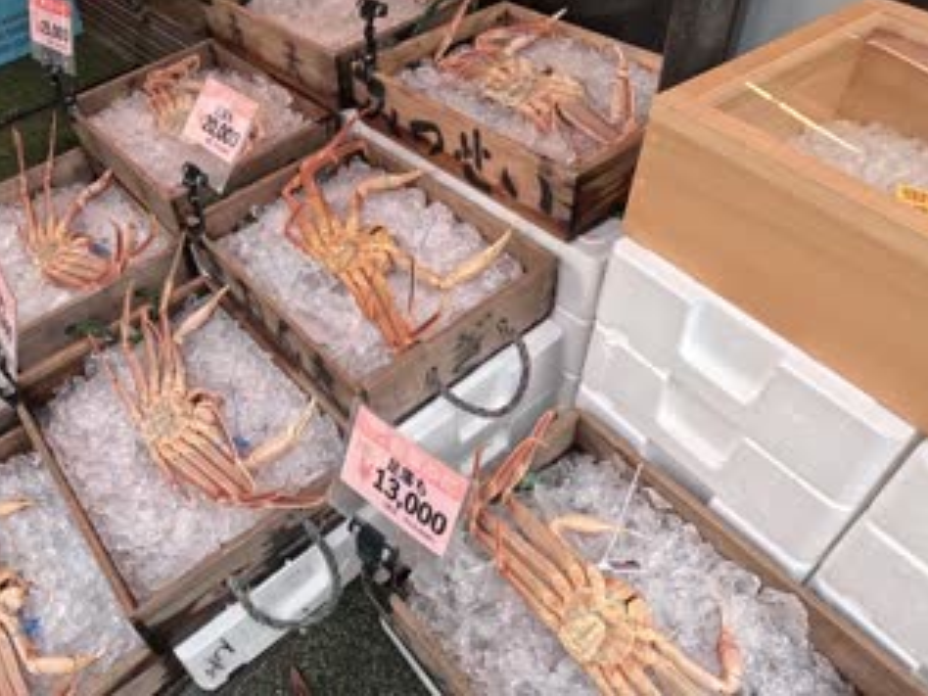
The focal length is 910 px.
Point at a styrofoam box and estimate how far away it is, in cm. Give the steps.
Location: (735, 409)
Endpoints: (600, 298), (858, 509)
Size in pixels = √((858 - 600)² + (509 - 298)²) = 333 px
Physical size ≈ 52.8 cm
Distance from the camera = focal length × physical size / size in pixels = 910 × 52.8 / 333 = 144.3 cm
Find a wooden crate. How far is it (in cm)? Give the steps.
Location: (218, 565)
Endpoints: (89, 342), (227, 603)
Size in pixels = √((227 - 89)² + (603 - 342)²) = 295 px
Physical size ≈ 48.3 cm
Distance from the camera = focal length × physical size / size in pixels = 910 × 48.3 / 295 = 149.0 cm
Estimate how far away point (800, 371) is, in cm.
129.4
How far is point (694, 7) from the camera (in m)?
1.468
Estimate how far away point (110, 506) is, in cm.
169.2
